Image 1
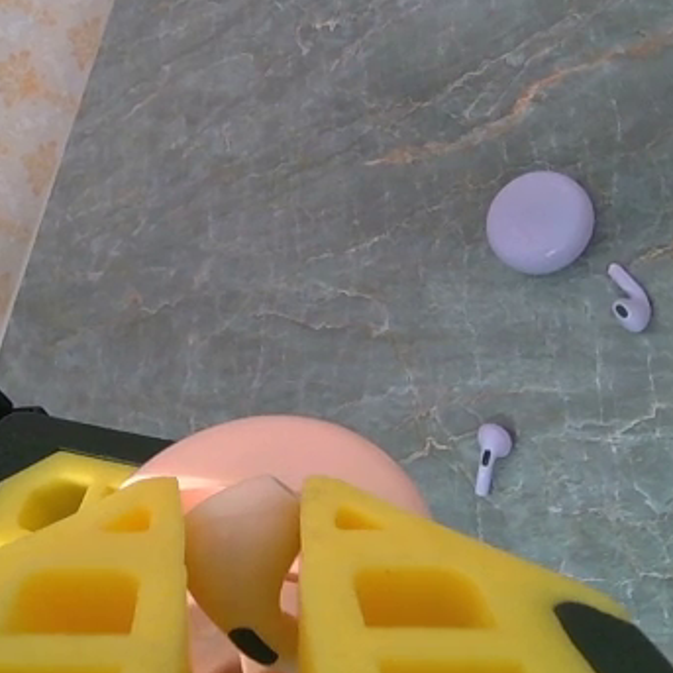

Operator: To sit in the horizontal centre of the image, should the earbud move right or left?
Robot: left
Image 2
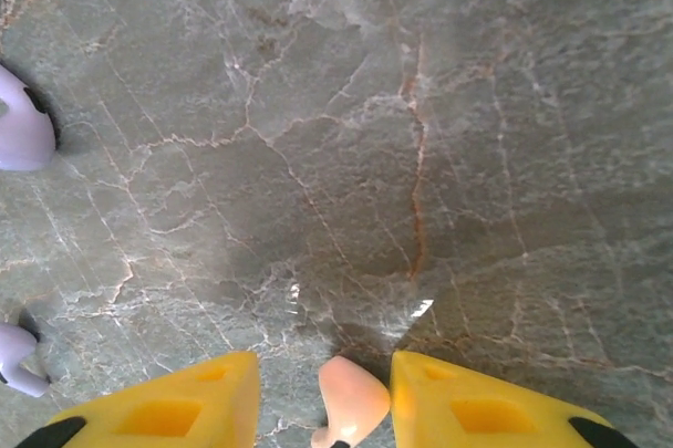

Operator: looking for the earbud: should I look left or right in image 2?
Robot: left
